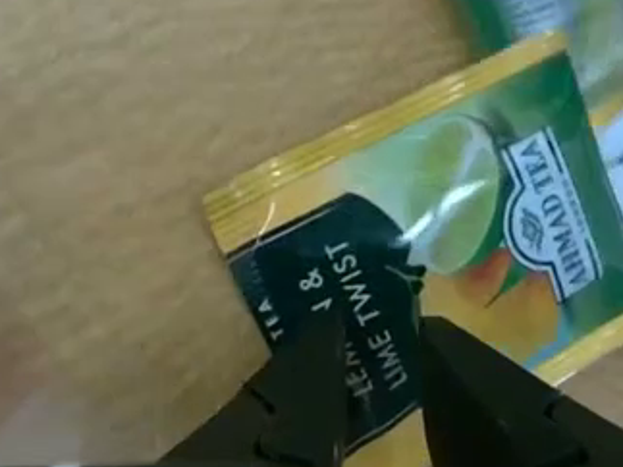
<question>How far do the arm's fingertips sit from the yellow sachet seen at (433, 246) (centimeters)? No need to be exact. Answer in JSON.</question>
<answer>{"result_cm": 2}</answer>
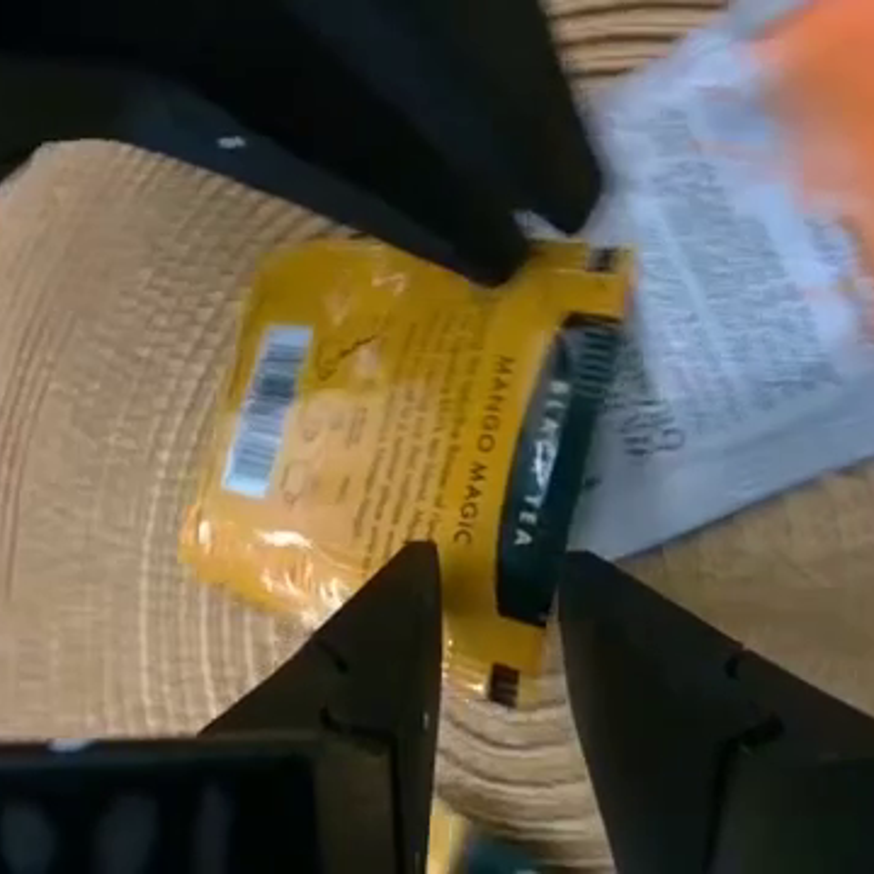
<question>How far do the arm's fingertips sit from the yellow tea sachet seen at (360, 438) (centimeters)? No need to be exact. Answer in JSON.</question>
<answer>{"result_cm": 4}</answer>
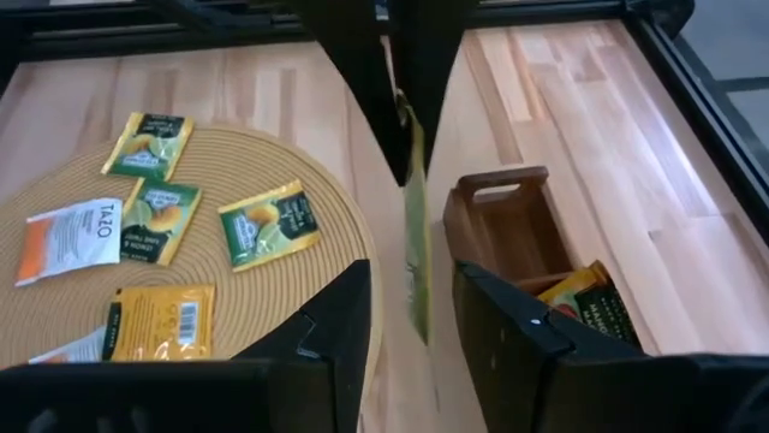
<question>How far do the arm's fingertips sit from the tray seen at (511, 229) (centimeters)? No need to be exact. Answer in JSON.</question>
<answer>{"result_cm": 25}</answer>
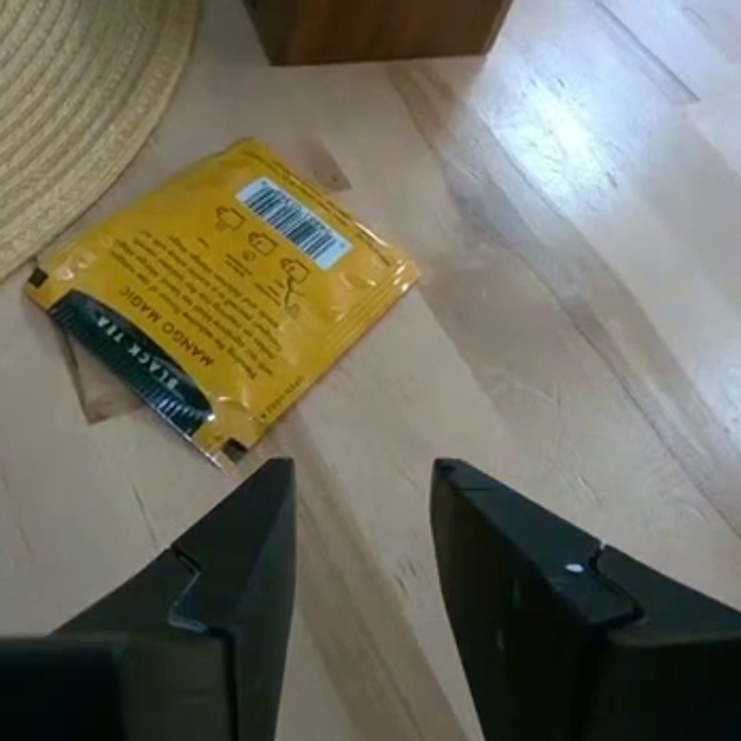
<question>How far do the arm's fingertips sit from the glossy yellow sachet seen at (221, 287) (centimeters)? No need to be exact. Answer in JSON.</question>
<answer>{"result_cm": 7}</answer>
